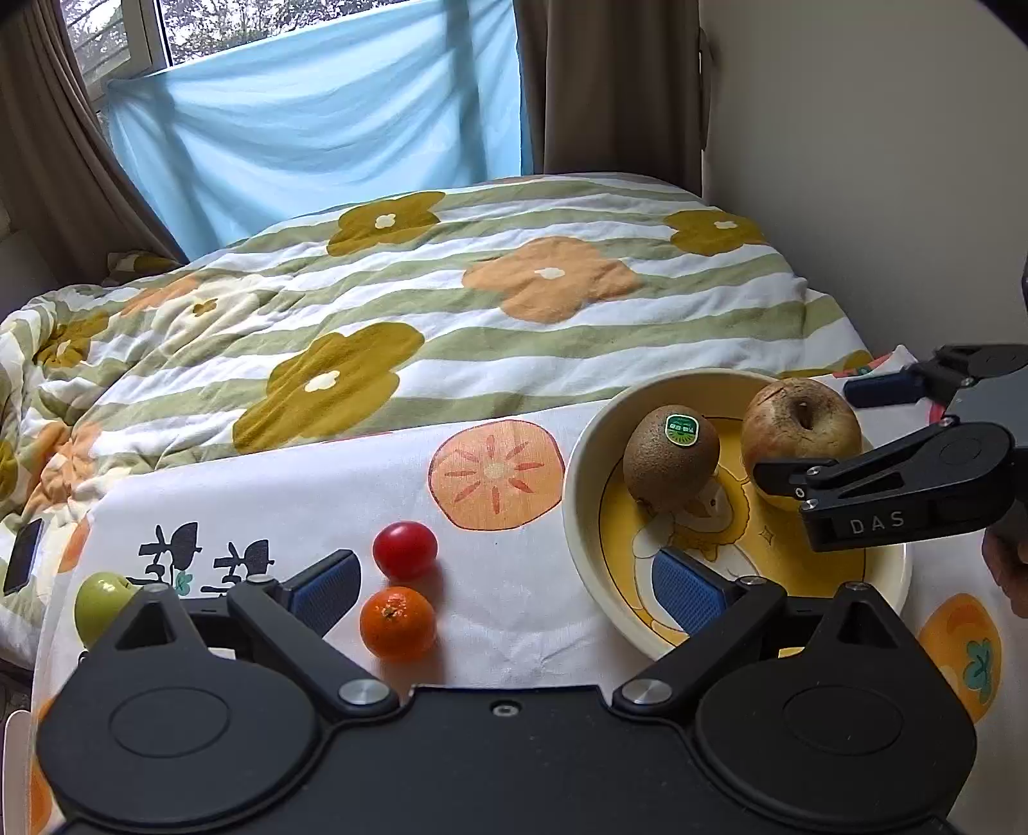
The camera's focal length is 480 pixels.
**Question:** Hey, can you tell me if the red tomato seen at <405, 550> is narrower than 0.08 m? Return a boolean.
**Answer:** True

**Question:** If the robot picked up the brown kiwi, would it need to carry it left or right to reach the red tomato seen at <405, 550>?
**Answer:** Left.

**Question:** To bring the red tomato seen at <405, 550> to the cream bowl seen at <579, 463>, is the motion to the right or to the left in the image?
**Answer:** Right.

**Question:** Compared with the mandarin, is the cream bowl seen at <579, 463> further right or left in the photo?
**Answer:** Right.

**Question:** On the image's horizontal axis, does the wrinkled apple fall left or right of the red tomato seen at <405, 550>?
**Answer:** Right.

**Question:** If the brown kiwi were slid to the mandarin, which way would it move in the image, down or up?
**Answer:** Down.

